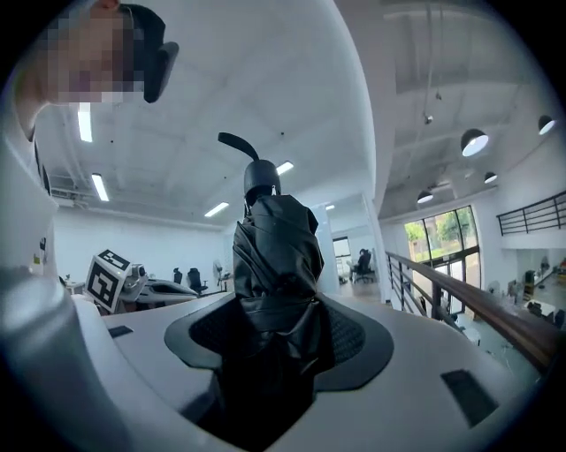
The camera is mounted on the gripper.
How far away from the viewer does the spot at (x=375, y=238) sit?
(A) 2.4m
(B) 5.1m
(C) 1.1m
(A) 2.4m
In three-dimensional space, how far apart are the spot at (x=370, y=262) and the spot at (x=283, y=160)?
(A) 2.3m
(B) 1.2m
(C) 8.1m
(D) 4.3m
(D) 4.3m
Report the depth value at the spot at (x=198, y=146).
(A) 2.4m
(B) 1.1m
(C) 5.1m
(A) 2.4m
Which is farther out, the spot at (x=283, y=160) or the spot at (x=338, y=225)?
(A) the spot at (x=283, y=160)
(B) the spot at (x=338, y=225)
(B) the spot at (x=338, y=225)
